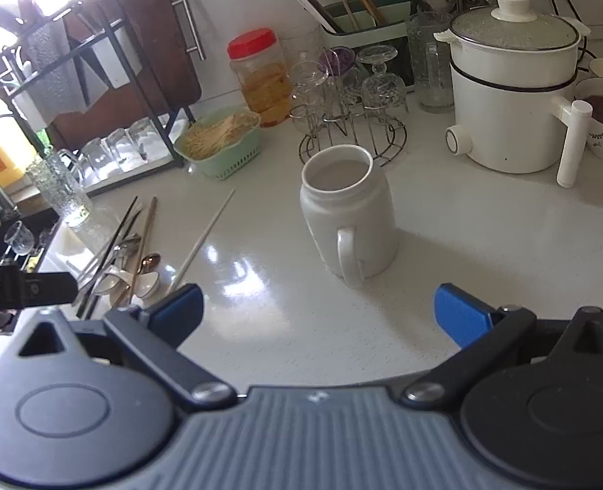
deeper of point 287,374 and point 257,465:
Point 287,374
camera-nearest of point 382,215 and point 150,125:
Point 382,215
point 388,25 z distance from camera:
49.3 cm
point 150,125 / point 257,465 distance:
71.4 cm
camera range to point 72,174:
65.6 cm
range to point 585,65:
47.4 cm
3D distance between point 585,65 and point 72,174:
107.4 cm
